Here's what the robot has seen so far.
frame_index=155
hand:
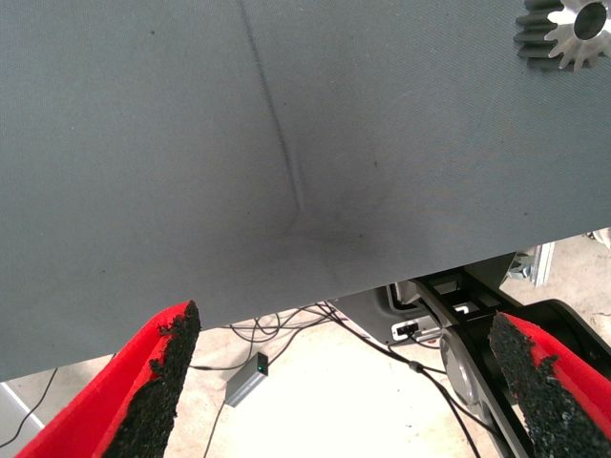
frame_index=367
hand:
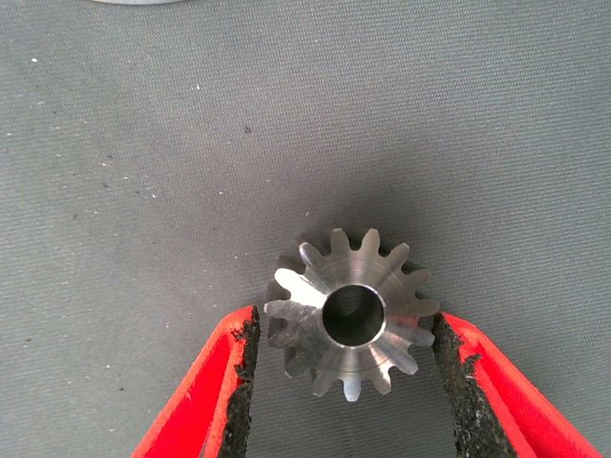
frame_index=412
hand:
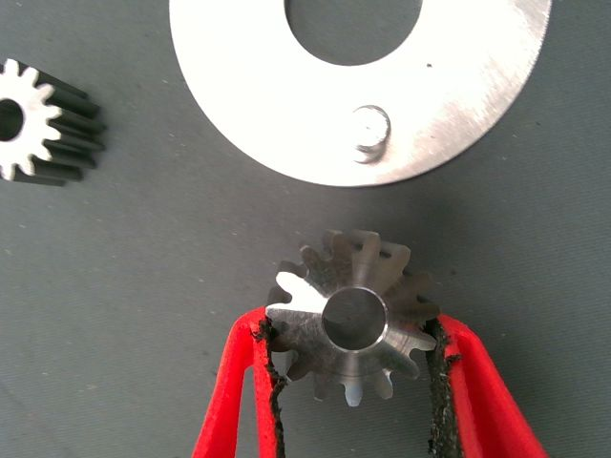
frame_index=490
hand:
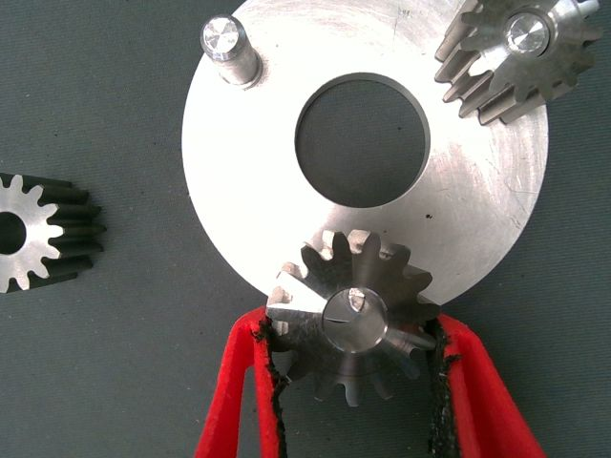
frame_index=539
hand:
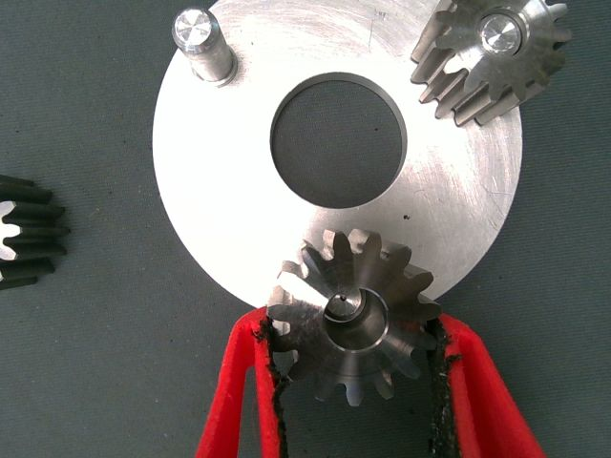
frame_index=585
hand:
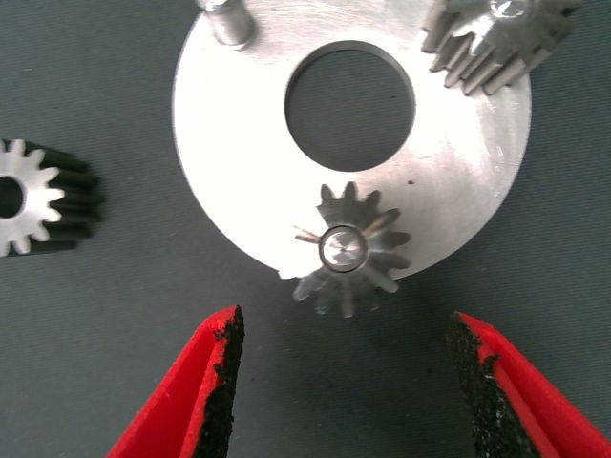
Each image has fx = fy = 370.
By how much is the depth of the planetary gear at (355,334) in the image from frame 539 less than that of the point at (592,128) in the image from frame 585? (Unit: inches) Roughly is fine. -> 2 inches
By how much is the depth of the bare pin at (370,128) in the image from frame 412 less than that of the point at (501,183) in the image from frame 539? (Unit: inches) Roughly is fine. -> 1 inch
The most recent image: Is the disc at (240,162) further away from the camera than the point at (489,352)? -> yes
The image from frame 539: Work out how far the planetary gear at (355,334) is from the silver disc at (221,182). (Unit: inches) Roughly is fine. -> 3 inches
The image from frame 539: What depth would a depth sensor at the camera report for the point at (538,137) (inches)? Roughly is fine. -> 6 inches
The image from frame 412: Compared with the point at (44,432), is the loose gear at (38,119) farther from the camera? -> no
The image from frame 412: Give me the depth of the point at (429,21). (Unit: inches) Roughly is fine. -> 5 inches
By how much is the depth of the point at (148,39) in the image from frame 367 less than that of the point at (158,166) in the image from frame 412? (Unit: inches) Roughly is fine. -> 2 inches
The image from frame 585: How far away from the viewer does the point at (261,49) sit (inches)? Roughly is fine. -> 6 inches
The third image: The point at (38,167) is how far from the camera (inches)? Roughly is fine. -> 5 inches
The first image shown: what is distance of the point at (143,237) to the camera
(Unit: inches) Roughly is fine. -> 8 inches
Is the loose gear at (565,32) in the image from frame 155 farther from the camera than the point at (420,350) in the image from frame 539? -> yes
